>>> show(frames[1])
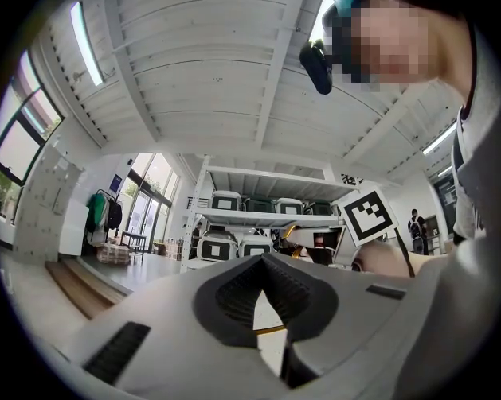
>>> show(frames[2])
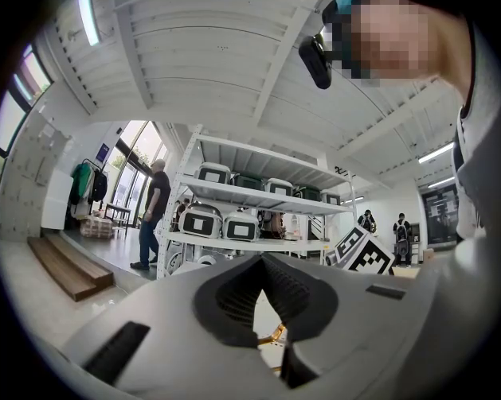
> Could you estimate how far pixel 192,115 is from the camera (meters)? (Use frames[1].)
1.48 m.
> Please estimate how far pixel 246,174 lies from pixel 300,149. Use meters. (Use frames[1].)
1.51 m.
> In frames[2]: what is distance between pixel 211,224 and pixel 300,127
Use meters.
2.05 m.
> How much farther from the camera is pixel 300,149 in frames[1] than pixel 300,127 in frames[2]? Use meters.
0.27 m.
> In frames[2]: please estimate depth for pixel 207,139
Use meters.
0.95 m.
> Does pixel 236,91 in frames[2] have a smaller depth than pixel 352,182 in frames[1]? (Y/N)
Y.
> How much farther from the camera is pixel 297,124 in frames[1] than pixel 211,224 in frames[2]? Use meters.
0.71 m.
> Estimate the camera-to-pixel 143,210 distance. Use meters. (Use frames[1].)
3.34 m.
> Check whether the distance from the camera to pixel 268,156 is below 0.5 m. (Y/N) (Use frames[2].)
N.
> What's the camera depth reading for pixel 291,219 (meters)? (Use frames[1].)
1.02 m.
